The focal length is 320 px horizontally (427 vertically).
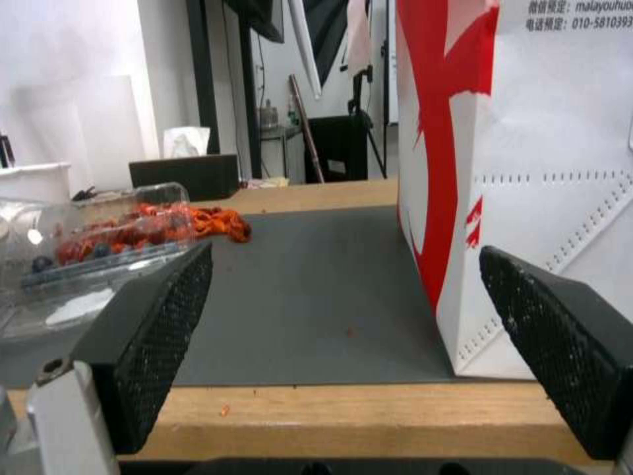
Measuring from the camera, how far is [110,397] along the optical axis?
7.0 cm

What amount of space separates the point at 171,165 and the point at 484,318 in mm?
715

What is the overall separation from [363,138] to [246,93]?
1.19 metres

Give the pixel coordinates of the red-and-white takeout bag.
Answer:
(528, 165)

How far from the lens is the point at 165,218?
19.23 inches

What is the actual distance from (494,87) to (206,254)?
162 millimetres

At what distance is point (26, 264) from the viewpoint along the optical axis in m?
0.38

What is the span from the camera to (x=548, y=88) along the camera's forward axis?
171 millimetres

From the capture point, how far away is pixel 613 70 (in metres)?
0.17

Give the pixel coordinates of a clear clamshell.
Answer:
(99, 257)

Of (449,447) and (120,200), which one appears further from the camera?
(120,200)

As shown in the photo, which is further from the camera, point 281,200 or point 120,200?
point 281,200

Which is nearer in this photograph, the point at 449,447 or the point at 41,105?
the point at 449,447

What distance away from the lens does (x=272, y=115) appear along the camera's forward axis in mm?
1966

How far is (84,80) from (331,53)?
2.910 feet

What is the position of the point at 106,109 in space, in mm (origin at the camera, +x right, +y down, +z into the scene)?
(-535, -243, 805)

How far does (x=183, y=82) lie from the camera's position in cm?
97.9

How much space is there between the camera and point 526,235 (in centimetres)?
18.7

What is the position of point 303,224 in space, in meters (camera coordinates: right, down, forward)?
(-0.022, -0.015, 0.539)
